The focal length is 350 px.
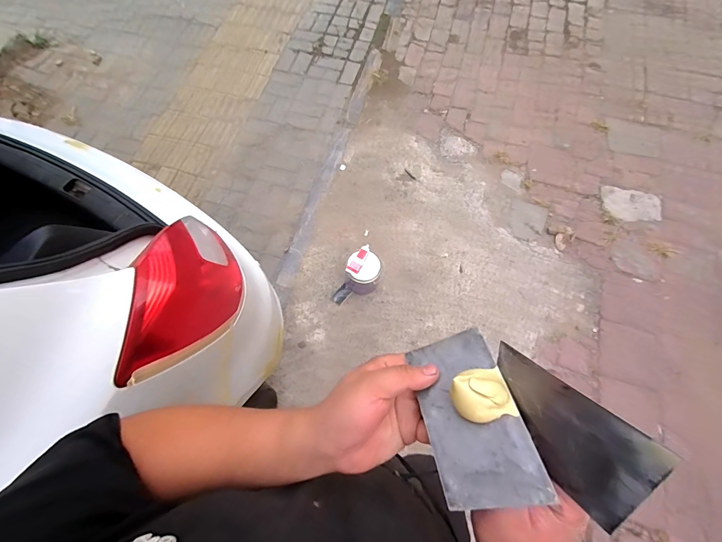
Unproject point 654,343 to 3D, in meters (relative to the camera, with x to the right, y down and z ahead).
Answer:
(1.219, 0.302, 1.466)

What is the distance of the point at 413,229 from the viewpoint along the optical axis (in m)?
1.718

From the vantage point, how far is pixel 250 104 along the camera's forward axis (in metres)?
2.032

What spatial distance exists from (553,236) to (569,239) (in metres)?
0.069

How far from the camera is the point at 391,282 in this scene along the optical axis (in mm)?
1631

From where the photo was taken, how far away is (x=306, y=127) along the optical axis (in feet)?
6.440

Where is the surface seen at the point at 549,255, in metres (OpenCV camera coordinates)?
(0.875, -0.072, 1.641)

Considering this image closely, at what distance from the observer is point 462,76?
6.829 feet

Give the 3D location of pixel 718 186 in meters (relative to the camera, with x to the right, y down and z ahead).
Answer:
(1.778, -0.418, 1.757)

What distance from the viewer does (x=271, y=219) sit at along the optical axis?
1783 millimetres

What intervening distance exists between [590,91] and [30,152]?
8.590ft

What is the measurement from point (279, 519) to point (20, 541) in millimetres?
153

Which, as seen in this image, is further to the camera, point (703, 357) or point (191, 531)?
point (703, 357)

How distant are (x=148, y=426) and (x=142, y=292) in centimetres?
28.6

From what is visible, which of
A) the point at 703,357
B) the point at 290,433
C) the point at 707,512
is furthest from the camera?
the point at 703,357

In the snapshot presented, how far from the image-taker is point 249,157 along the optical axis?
1889 millimetres

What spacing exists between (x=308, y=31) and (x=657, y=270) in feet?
7.659

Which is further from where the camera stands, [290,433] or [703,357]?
[703,357]

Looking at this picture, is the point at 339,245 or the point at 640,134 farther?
the point at 640,134

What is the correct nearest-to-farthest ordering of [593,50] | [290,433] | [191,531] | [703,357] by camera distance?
[191,531]
[290,433]
[703,357]
[593,50]

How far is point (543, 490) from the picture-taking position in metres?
0.241

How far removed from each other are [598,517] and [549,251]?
5.322 feet

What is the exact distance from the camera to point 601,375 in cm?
138.9
